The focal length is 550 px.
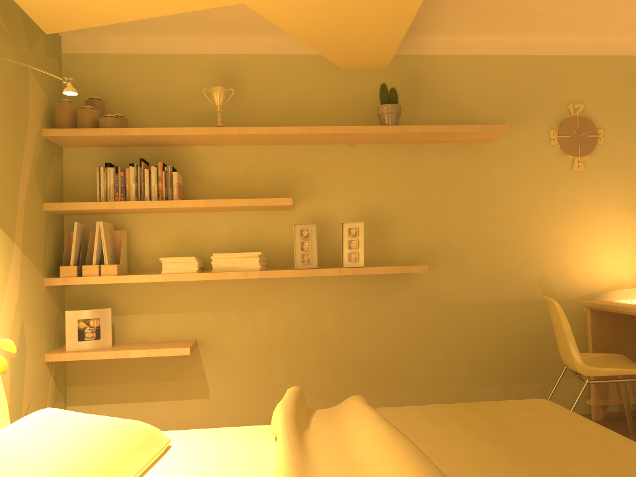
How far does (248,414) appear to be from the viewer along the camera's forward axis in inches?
129

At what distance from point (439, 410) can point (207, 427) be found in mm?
1654

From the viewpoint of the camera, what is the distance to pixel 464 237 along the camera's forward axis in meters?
3.46

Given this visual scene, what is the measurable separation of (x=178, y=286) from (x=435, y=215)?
64.2 inches

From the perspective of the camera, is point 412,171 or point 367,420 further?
point 412,171

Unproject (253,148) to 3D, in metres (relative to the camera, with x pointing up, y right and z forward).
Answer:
(0.55, -0.40, 3.35)

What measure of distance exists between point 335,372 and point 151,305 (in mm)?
1174

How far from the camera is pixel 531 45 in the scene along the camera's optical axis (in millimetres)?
3554

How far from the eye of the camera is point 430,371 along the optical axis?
11.1ft

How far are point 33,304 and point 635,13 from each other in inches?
146

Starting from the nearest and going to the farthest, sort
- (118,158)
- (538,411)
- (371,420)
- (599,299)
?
1. (371,420)
2. (538,411)
3. (118,158)
4. (599,299)

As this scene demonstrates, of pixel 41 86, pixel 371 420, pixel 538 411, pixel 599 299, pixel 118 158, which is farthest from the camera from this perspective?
pixel 599 299

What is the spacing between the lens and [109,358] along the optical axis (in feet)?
9.62

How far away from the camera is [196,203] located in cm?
301

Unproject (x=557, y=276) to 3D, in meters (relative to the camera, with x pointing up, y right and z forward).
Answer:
(-0.24, 1.52, 3.50)

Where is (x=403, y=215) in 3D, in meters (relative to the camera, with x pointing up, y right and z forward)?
(0.14, 0.53, 3.43)

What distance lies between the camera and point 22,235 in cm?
267

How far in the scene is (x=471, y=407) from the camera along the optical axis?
217 cm

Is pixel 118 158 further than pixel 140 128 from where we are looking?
Yes

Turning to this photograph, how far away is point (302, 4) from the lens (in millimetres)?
2434

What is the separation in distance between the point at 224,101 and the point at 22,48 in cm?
109

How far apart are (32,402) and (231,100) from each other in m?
1.98

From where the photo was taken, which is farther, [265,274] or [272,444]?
[265,274]
